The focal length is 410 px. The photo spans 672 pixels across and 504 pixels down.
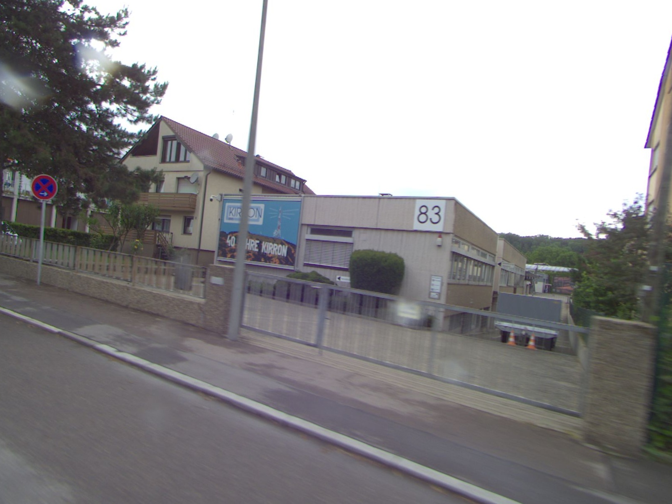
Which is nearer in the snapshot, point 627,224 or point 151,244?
point 627,224

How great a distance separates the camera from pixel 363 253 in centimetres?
1638

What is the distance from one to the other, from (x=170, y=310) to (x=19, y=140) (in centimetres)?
796

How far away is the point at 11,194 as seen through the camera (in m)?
35.1

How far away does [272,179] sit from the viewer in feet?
117

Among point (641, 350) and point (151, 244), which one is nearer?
point (641, 350)

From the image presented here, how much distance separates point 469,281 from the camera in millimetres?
20376

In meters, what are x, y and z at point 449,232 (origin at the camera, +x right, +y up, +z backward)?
(4.41, 0.72, -16.46)

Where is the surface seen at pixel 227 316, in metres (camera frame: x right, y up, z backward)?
(-1.89, -1.07, -7.06)

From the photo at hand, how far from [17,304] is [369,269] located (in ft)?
36.9

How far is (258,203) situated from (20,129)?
34.9 feet

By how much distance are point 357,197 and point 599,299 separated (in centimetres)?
1210

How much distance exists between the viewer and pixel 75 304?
8.06 m

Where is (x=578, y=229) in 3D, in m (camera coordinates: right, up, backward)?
(7.48, 0.68, -13.28)

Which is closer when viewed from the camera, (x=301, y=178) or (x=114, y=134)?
(x=114, y=134)

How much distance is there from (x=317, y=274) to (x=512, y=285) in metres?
24.5

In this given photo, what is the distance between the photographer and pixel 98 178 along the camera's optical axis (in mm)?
13386

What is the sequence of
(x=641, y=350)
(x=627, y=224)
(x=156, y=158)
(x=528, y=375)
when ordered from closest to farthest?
(x=641, y=350) < (x=528, y=375) < (x=627, y=224) < (x=156, y=158)

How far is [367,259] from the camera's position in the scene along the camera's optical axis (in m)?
16.1

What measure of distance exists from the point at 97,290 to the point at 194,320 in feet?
10.3

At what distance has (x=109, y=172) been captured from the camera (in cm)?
1444

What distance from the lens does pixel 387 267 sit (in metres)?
15.9

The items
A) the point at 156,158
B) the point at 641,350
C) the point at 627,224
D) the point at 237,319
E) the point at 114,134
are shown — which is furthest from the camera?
the point at 156,158
